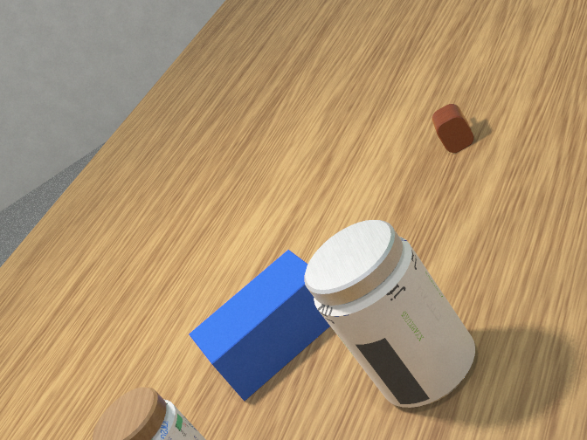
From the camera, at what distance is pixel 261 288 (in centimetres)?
82.3

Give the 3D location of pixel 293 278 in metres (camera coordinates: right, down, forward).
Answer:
(0.000, 0.051, 0.804)

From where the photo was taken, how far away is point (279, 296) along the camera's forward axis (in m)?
0.795

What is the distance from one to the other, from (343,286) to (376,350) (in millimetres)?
56

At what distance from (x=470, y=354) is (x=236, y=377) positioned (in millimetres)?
217

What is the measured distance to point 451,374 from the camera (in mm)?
647

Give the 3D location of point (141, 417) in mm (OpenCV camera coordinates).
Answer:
(-109, 141, 674)

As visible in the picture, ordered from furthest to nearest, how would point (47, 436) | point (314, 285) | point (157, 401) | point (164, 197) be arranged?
point (164, 197)
point (47, 436)
point (157, 401)
point (314, 285)

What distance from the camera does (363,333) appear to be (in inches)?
24.58

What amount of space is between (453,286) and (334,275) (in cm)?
16.4

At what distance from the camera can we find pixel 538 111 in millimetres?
888

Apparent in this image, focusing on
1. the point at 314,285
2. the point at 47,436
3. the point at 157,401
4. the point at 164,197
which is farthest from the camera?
the point at 164,197

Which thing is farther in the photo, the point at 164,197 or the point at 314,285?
the point at 164,197

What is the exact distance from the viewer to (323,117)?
3.853 feet

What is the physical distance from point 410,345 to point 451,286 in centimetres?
13.8

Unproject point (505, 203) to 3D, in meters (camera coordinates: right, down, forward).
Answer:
(0.183, -0.014, 0.800)

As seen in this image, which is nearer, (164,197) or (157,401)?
(157,401)

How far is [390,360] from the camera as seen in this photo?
63.5 cm

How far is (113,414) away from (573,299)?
34.6cm

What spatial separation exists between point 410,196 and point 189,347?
0.260 meters

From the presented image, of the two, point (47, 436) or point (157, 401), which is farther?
point (47, 436)

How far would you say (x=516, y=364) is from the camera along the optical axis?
64.3cm

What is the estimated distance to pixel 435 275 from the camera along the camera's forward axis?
77.8cm
